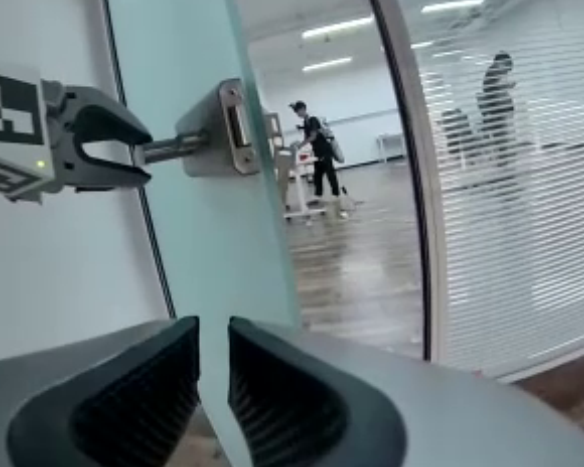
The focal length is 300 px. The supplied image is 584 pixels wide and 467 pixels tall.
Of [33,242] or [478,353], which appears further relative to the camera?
[478,353]

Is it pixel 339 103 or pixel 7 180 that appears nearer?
pixel 7 180

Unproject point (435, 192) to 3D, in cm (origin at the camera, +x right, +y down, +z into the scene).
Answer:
(42.4, -10.8, 88.9)

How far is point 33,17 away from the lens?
0.503 meters

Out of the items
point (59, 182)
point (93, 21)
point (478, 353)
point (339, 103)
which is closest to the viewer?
point (59, 182)

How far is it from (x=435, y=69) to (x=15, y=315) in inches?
49.22

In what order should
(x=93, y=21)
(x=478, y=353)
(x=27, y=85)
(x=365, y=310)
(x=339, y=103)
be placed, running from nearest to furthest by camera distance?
(x=27, y=85) → (x=93, y=21) → (x=478, y=353) → (x=365, y=310) → (x=339, y=103)

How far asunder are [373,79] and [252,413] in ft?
18.608

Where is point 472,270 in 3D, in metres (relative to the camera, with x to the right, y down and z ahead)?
(0.573, 0.132, 0.967)

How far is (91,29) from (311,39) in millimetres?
4846

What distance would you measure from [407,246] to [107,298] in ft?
7.217

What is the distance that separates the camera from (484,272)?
0.970 meters

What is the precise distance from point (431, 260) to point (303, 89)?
15.373 feet

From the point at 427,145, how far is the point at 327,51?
480.3 centimetres

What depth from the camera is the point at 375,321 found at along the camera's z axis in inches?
65.16

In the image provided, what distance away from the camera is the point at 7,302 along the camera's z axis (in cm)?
47.8

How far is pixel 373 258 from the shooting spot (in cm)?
240.0

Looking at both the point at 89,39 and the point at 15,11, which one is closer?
the point at 15,11

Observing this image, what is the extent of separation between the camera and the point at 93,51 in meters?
0.772

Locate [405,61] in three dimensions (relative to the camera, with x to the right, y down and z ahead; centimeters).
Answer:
(34.7, -47.1, 79.0)

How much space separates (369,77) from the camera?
4881 millimetres

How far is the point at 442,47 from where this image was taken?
0.783 metres

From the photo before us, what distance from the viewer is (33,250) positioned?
1.839 ft
